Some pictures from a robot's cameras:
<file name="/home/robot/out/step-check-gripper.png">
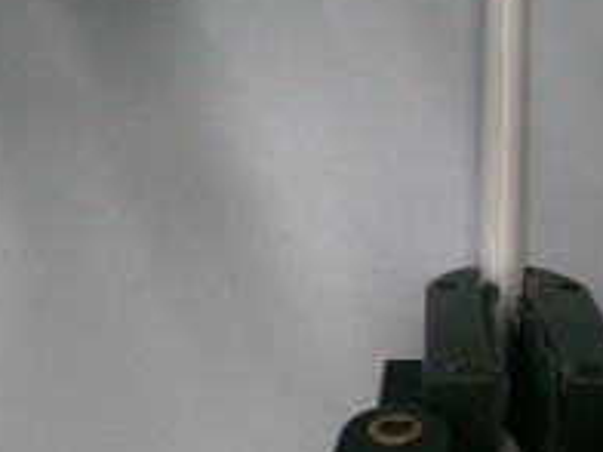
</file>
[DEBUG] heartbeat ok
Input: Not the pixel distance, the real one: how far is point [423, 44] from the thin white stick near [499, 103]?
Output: 1.9 cm
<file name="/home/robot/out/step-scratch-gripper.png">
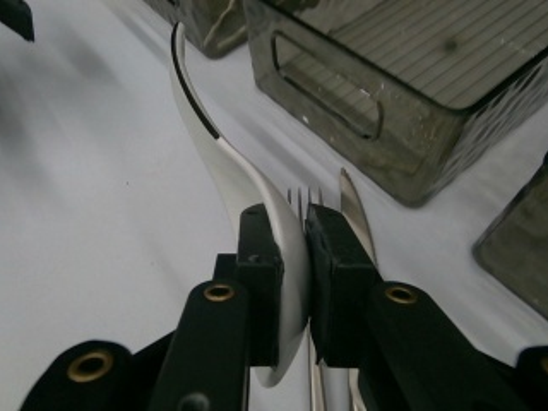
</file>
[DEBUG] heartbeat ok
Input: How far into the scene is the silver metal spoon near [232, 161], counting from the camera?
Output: 11.2 cm
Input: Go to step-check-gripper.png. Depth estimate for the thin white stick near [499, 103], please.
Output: 12.0 cm
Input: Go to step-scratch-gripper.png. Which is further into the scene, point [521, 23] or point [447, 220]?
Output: Point [521, 23]
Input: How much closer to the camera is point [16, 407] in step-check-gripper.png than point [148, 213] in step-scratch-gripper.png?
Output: 10.8 cm
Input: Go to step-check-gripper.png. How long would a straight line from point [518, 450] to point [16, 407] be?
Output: 8.4 cm
